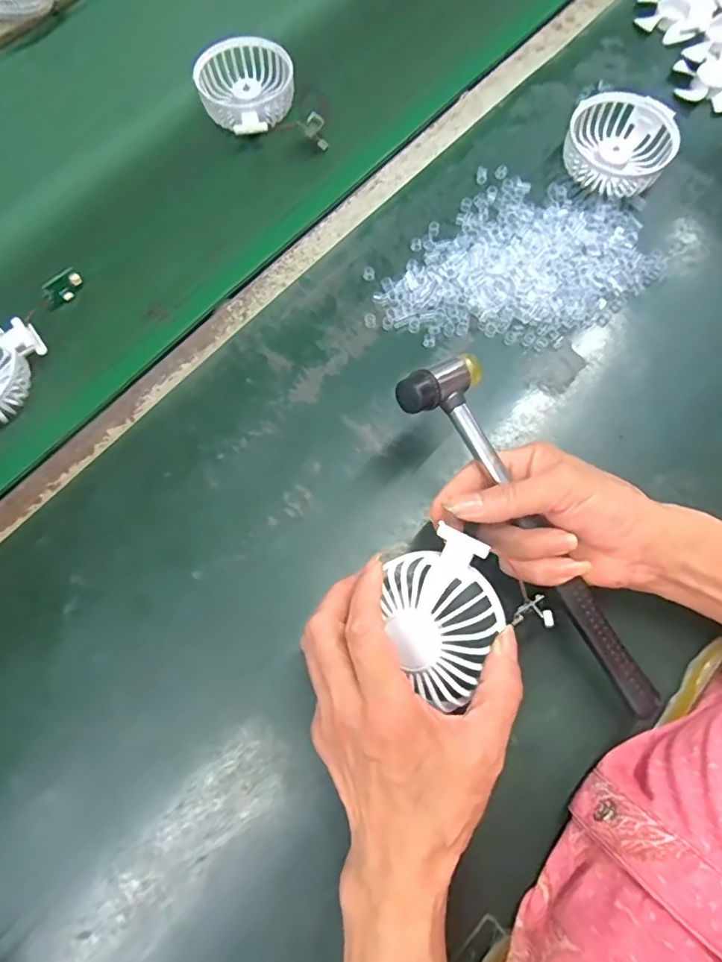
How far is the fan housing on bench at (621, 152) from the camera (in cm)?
46.2
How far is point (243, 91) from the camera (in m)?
0.484
